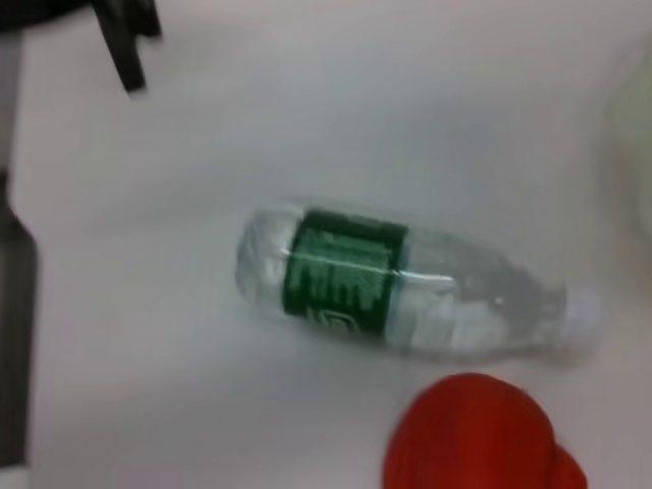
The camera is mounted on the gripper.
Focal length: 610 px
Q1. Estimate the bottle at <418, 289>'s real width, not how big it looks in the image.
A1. Around 0.062 m, I'd say.

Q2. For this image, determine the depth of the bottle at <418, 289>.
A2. That's 0.301 m.

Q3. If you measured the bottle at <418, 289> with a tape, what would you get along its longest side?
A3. around 0.181 m

